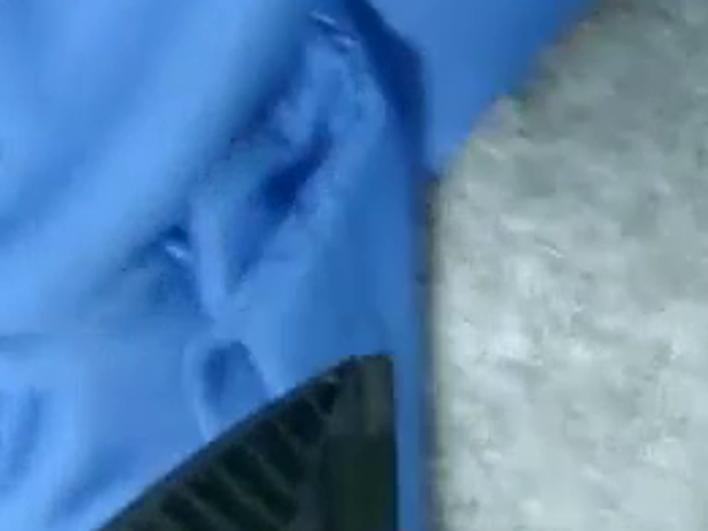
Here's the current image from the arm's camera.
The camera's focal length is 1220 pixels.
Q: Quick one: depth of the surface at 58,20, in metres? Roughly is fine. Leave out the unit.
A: 0.14
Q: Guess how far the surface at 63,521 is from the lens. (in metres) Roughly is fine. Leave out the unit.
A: 0.18
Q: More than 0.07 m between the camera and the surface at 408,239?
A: Yes
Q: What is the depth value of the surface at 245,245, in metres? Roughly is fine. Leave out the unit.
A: 0.16
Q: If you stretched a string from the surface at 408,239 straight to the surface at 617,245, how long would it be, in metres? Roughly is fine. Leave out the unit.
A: 0.03
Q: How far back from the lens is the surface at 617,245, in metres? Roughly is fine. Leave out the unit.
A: 0.16
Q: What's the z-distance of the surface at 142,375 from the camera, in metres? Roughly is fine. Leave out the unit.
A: 0.17
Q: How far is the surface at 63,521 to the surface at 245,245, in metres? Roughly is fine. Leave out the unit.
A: 0.05
